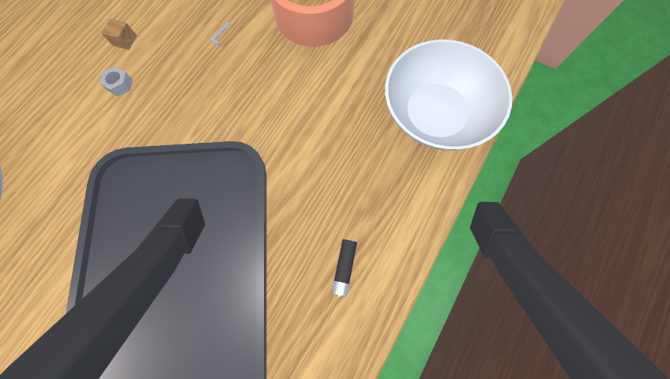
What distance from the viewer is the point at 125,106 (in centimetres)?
36.1

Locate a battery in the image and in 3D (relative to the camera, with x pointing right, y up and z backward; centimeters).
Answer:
(344, 268), at (0.8, -7.1, -29.3)

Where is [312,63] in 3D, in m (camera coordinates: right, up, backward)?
(-0.026, 0.145, -0.374)

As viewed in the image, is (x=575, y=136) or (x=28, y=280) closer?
(x=28, y=280)

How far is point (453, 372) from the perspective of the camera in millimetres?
857

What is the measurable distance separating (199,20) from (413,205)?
0.336 metres

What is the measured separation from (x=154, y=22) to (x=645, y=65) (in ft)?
6.138

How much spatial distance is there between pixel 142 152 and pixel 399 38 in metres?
0.311

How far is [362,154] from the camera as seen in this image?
340mm

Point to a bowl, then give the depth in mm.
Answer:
(448, 95), 355 mm

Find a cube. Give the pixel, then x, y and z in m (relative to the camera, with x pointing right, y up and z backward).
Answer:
[119,34], at (-0.241, 0.174, -0.364)

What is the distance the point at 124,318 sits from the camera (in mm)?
86

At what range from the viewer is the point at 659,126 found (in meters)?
0.607

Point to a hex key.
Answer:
[219,34]

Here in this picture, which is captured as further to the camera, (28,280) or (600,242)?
(600,242)

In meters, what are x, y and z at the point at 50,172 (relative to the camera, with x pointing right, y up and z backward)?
(-0.297, 0.018, -0.339)

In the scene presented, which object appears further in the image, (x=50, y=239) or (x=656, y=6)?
(x=656, y=6)

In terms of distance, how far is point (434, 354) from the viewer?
104.4 centimetres

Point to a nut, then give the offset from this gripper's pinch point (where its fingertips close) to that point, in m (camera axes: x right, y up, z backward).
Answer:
(114, 76), offset (-0.249, 0.136, -0.241)

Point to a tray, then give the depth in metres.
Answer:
(207, 282), 0.302 metres

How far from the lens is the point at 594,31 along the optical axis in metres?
1.442

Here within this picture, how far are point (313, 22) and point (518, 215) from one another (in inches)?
36.29

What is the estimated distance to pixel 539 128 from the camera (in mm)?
1311
